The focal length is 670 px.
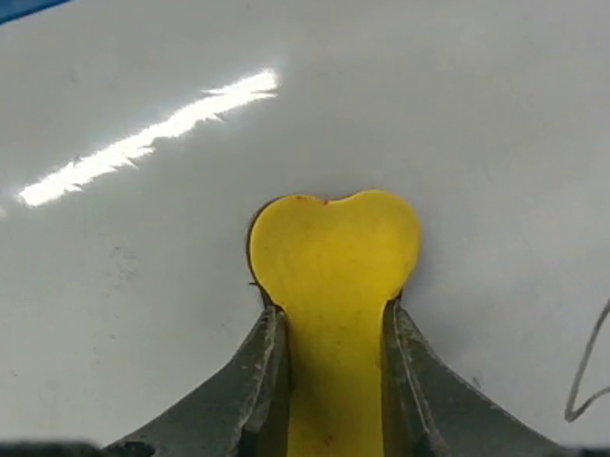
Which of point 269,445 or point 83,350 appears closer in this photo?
point 269,445

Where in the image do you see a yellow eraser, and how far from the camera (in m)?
[333, 324], 0.143 m

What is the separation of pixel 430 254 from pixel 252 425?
0.084m

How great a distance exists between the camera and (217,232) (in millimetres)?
152

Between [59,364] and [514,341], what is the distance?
0.107m

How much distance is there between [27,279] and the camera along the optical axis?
0.490ft

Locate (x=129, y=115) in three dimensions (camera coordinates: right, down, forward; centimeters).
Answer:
(-3.8, -2.4, 14.8)

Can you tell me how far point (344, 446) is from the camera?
144 mm

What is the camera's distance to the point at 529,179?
162mm

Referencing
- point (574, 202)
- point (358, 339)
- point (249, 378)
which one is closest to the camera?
point (249, 378)

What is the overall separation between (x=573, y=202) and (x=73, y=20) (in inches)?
4.85

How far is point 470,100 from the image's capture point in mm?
159

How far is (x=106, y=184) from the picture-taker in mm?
149

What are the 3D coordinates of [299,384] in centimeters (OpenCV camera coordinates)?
(-0.1, 3.3, 14.2)

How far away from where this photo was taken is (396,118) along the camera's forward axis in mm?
156

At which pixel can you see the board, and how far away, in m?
(78,261), 0.149 m

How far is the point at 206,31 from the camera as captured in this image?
0.491ft

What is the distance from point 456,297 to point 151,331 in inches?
2.82

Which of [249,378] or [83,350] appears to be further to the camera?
[83,350]
